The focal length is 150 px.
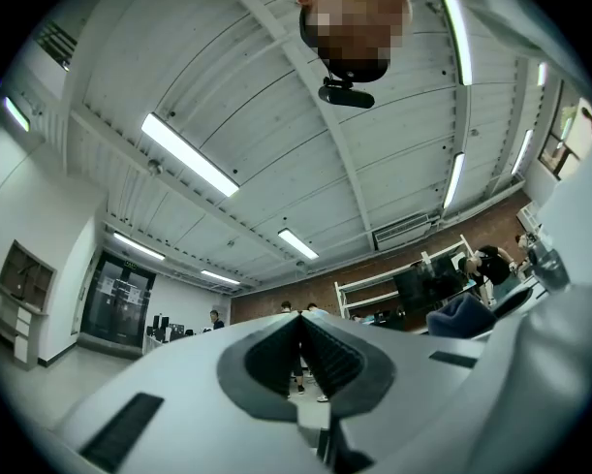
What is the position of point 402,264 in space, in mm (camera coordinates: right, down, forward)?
(2695, 680, 3181)

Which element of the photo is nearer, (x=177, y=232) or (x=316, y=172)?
(x=316, y=172)

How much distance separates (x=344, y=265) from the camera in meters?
4.028

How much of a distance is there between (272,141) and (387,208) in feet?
8.090

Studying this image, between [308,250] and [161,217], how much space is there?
3.030 m

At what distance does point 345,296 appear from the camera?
140.50 inches

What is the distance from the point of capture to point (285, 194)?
221.8 cm

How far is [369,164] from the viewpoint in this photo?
187.1 cm

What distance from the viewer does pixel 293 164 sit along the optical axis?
5.966 feet

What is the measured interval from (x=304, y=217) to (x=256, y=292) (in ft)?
12.801

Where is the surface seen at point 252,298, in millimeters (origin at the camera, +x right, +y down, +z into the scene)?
(-1703, 2384, 5316)

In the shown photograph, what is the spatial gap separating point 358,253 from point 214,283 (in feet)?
16.019

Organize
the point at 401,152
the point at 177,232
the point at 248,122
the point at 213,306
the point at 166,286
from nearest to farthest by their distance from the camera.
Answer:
the point at 248,122, the point at 401,152, the point at 177,232, the point at 166,286, the point at 213,306

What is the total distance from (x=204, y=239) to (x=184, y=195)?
4.754ft

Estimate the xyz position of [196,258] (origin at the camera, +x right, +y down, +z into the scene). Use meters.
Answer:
(-2.792, 0.590, 3.603)

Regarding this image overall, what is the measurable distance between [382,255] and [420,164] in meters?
2.449

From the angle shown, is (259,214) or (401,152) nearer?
(401,152)

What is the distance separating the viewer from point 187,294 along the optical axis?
4156 millimetres

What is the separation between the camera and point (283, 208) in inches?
97.32

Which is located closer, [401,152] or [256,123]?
[256,123]

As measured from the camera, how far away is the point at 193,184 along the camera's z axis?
1.844 metres

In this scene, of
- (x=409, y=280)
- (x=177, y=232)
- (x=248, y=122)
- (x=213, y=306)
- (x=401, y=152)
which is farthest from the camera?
(x=213, y=306)

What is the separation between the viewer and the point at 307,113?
4.327 feet
